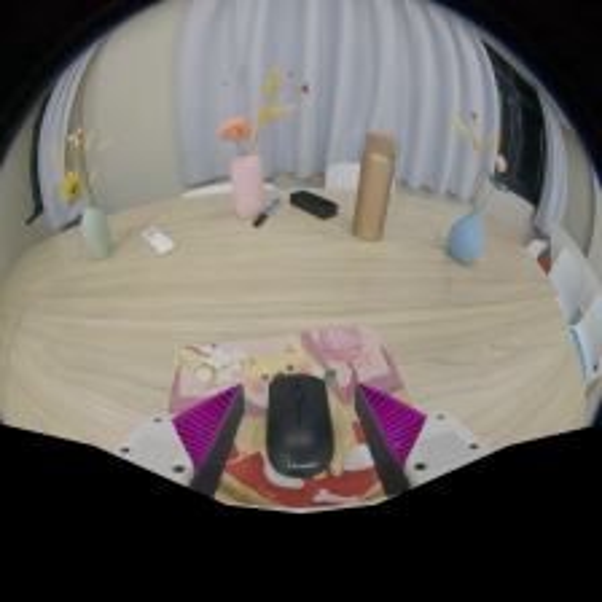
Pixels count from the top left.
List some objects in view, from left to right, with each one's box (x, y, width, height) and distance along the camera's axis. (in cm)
1. white remote control: [142, 228, 33, 25], 44.5 cm
2. orange flower: [218, 118, 35, 24], 33.1 cm
3. pink vase: [231, 156, 32, 64], 41.4 cm
4. black computer mouse: [266, 374, 67, 104], 17.2 cm
5. black case: [290, 191, 49, 29], 49.9 cm
6. white chair: [325, 164, 35, 27], 93.1 cm
7. brown bottle: [352, 132, 46, 110], 33.8 cm
8. blue vase: [446, 210, 38, 56], 37.2 cm

